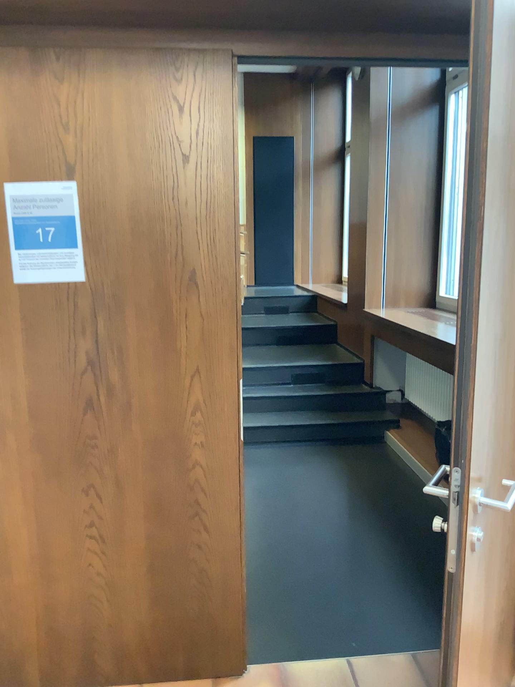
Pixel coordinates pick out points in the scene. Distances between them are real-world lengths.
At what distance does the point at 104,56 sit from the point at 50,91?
7.5 inches

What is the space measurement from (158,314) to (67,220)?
40 cm

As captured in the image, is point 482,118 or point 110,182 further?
point 110,182

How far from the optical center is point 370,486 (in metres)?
3.66

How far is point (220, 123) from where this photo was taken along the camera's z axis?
5.70ft

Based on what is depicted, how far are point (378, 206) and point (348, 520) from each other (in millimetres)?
2839

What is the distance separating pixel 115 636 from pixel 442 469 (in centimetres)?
138

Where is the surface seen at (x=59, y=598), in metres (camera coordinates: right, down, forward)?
(-0.67, 0.89, 1.95)

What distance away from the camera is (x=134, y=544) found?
194 centimetres

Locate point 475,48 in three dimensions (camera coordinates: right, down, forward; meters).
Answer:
(0.39, -0.51, 1.02)

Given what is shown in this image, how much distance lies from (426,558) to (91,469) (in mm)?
1791

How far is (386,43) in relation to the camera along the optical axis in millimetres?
1773

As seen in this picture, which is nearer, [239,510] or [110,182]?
[110,182]

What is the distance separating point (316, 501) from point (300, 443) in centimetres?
93

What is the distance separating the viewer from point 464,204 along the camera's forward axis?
1.08 meters

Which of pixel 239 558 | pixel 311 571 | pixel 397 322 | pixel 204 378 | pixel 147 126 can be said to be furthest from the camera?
pixel 397 322

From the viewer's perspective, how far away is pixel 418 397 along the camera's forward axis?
463 centimetres

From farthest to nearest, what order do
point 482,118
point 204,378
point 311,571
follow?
point 311,571 → point 204,378 → point 482,118

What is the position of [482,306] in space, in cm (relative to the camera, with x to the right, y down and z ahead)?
(44, -6, 110)

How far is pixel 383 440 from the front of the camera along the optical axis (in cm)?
434

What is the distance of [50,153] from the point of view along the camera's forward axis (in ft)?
5.64

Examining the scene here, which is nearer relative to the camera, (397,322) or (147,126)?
(147,126)

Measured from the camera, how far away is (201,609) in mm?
2010
